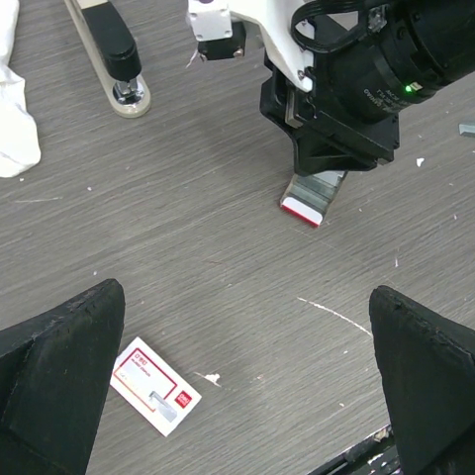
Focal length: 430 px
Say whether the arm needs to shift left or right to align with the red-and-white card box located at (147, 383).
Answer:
Left
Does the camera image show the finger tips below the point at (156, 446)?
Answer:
No
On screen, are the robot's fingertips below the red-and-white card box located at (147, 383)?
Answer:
No
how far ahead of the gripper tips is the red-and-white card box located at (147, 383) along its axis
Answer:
4.1 centimetres
